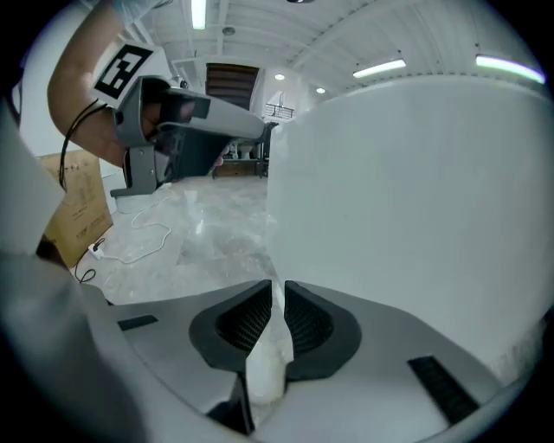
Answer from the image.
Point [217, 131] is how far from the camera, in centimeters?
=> 10.5 centimeters
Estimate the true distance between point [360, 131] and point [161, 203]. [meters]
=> 1.613 meters
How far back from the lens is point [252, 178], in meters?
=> 2.576 meters
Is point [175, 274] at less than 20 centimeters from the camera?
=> No
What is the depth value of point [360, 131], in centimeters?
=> 15.4 centimeters
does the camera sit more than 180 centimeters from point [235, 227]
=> No
